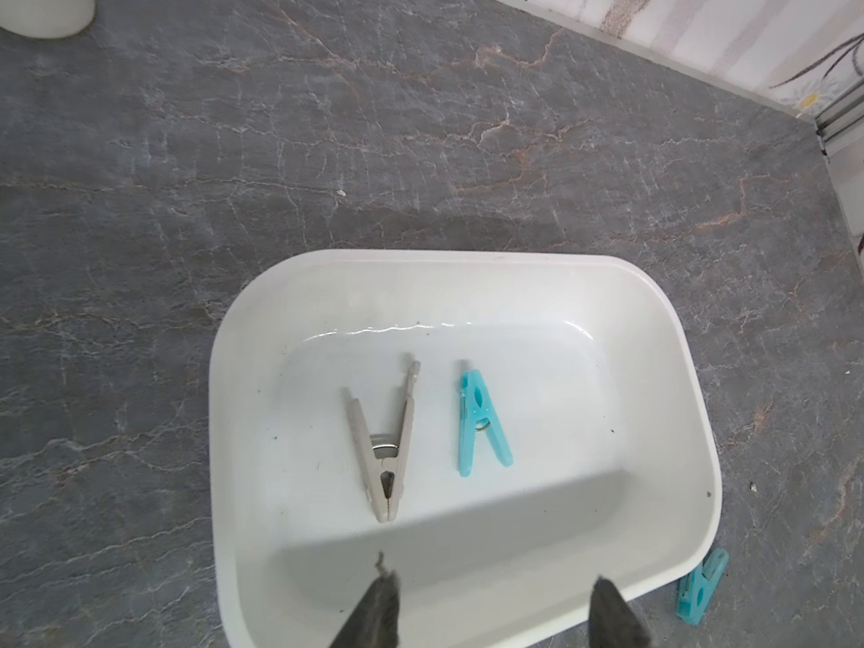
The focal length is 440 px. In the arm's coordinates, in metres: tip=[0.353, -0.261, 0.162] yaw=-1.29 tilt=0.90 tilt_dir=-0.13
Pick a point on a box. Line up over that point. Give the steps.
Box: pixel (462, 259)
Spot straight below the gripper: (356, 547)
Error right in the image ~ 0.026 m
Error up in the image ~ 0.122 m
Image right, in the arm's axes = (cos(yaw), sin(yaw)) = (cos(-1.29), sin(-1.29)) = (0.277, -0.961)
Image up, in the arm's axes = (-sin(yaw), cos(yaw)) = (0.961, 0.277)
Move = error right * image right + error up * image up = 0.026 * (0.277, -0.961) + 0.122 * (0.961, 0.277) = (0.124, 0.009) m
New position = tip + move = (0.353, -0.261) + (0.124, 0.009) = (0.477, -0.252) m
Distance to move = sqrt(0.124**2 + 0.009**2) = 0.124 m
Lined up to begin with (within 0.02 m)? 0.124 >= 0.02, so no
